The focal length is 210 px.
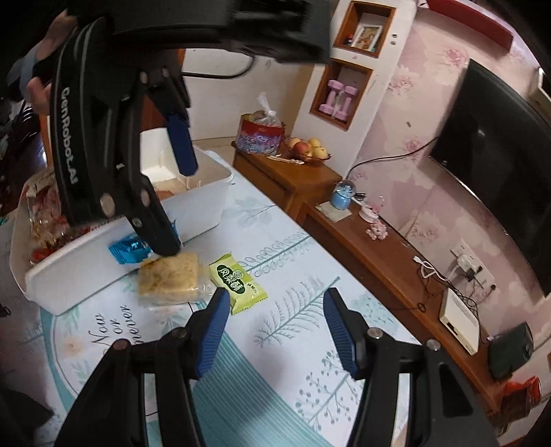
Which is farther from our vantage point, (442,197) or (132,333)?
(442,197)

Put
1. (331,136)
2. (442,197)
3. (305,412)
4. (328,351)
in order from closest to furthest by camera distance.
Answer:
1. (305,412)
2. (328,351)
3. (442,197)
4. (331,136)

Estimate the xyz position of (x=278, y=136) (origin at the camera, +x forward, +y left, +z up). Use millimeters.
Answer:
(922, -13, 474)

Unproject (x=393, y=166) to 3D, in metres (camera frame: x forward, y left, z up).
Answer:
(0.940, -0.615, 0.369)

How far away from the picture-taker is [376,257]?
0.832m

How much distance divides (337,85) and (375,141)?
385mm

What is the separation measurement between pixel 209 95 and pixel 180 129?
1947 millimetres

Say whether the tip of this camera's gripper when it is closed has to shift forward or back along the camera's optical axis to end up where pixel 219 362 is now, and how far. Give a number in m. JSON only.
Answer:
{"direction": "forward", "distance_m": 0.046}

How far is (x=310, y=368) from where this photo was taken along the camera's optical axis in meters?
0.192

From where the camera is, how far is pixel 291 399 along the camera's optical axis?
0.163 meters

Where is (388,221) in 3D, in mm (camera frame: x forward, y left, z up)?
(1062, -635, 83)

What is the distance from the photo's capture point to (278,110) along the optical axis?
7.108 ft

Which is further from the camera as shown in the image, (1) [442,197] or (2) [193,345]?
(1) [442,197]

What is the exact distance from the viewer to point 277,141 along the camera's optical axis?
93.5 cm

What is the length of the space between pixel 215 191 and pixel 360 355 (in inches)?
9.19

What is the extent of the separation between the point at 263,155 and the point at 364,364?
100.0cm

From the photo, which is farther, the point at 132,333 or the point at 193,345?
the point at 132,333

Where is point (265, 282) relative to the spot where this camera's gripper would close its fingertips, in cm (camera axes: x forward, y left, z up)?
(13.1, 1.4, -2.2)

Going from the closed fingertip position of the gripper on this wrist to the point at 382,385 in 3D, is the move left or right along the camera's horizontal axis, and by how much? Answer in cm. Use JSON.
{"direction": "right", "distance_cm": 3.2}

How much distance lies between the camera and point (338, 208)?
3.334 feet

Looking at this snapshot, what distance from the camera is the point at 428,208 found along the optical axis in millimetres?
861

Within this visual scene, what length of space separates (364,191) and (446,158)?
53.2 centimetres

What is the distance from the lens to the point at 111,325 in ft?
0.522

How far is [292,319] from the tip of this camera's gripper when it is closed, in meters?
0.121

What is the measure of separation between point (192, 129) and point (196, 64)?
0.661m

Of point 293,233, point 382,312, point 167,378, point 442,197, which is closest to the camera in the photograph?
point 167,378

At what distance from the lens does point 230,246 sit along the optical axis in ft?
0.942
